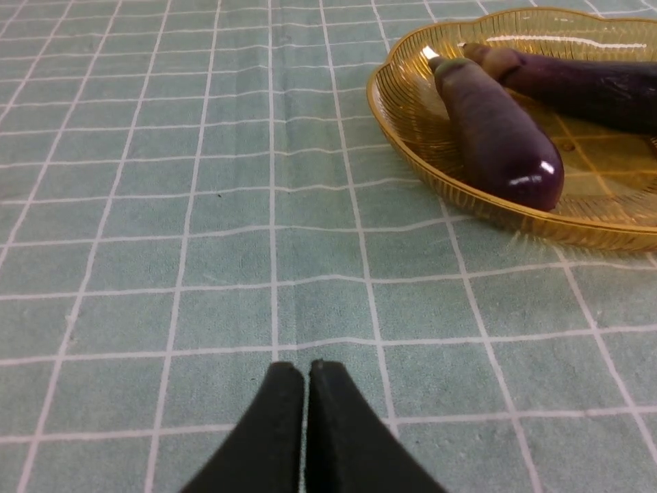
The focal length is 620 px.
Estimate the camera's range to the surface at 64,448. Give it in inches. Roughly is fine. 9 inches
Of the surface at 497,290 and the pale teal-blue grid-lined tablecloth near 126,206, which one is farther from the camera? the pale teal-blue grid-lined tablecloth near 126,206
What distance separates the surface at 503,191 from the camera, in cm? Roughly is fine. 30 centimetres
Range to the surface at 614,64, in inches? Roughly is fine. 15 inches
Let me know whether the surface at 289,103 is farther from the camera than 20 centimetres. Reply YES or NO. YES
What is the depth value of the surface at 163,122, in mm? 413 millimetres
